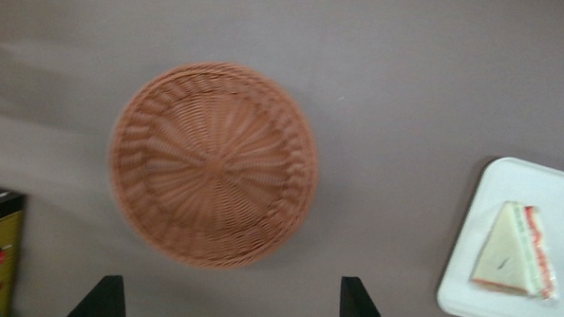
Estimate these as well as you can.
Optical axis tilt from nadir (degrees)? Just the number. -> 9
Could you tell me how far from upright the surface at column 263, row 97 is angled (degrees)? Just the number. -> 32
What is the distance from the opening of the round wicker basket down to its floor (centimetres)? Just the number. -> 4.5
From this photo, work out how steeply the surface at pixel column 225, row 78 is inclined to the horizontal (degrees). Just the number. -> 56
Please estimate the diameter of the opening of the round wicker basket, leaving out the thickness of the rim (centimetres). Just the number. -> 27.6
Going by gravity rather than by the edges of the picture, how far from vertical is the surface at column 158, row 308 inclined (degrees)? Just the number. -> 90
